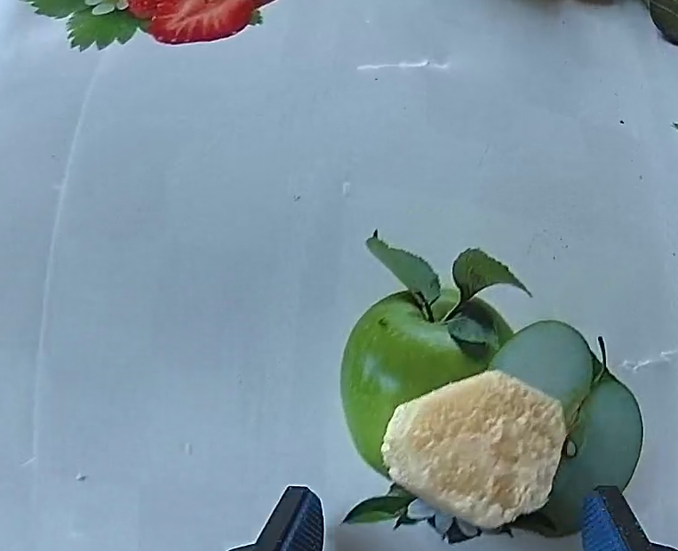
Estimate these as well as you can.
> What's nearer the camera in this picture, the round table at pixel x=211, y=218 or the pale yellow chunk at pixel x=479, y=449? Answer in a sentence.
Measured from the camera, the closer of the round table at pixel x=211, y=218 and the pale yellow chunk at pixel x=479, y=449 is the pale yellow chunk.
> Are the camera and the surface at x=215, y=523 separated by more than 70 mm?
yep
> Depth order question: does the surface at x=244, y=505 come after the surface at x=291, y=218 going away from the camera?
nope
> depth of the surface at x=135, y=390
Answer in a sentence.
The distance from the camera to the surface at x=135, y=390 is 130 mm.
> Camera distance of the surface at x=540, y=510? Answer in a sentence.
The surface at x=540, y=510 has a depth from the camera of 128 mm.
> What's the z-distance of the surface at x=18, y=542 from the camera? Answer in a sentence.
The surface at x=18, y=542 has a depth from the camera of 113 mm.
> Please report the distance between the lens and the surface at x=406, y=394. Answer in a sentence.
The surface at x=406, y=394 appears at a camera distance of 135 mm.
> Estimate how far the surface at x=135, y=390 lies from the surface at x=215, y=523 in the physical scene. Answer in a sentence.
The straight-line distance between the surface at x=215, y=523 and the surface at x=135, y=390 is 38 mm.
